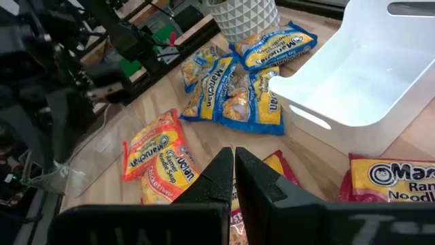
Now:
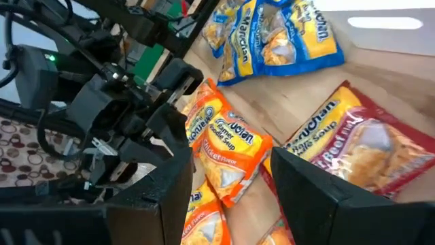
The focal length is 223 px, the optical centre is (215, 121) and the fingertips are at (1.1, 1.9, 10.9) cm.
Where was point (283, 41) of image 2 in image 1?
[242, 100]
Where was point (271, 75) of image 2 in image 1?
[225, 126]
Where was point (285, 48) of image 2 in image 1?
[243, 107]
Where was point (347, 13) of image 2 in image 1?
[289, 101]
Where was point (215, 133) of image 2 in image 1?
[162, 162]
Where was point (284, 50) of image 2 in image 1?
[241, 109]
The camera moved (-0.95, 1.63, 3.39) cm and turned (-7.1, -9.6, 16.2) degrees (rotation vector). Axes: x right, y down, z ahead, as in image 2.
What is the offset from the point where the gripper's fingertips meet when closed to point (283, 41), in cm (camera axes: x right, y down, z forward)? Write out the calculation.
Match in image 1: (242, 100)
Lens distortion: small, but the parallax is too slight for a reliable depth
Depth by eye ≈ 31.2 cm
Right of the camera ≈ 9.6 cm
Down from the camera ≈ -11.4 cm
Offset = (right, down, depth) − fingertips = (9.6, -11.4, 31.2) − (1.1, 1.9, 10.9) = (8.5, -13.3, 20.3) cm
Between the fingers? no
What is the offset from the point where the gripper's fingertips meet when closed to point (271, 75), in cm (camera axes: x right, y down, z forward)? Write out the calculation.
Match in image 1: (225, 126)
Lens distortion: small
With the camera's turn undone = (225, 126) rotated by (7.1, 9.6, -16.2) degrees = (260, 90)
Parallax in y = 90 − 75 = 15 px
Pixels from centre = 90 − 121 = -31 px
Depth = (focal length × move down − pixels from centre × move ahead) / parallax = (223 × 1.63 − (-31) × 3.39) / 15 = (363.49 − (-105.09)) / 15 = 468.58 / 15 = 31.2 cm
Right of the camera ≈ 7.9 cm
Down from the camera ≈ -6.6 cm
Offset = (right, down, depth) − fingertips = (7.9, -6.6, 31.2) − (1.1, 1.9, 10.9) = (6.8, -8.5, 20.3) cm
Between the fingers? no
